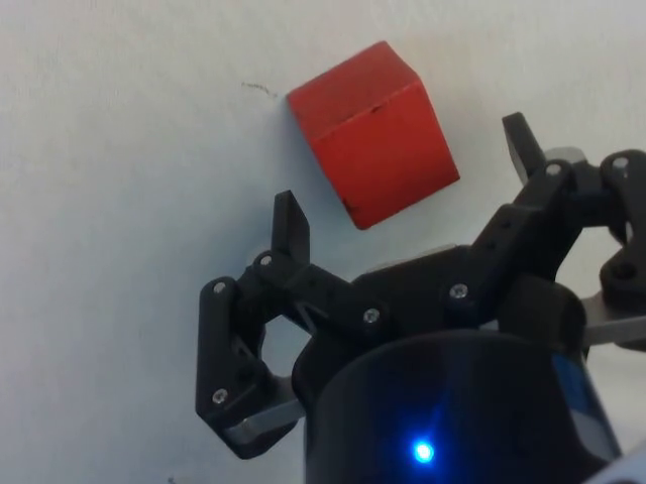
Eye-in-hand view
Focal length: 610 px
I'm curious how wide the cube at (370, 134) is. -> 5 cm
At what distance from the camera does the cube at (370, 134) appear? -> 23 cm
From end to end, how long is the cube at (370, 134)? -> 7 cm
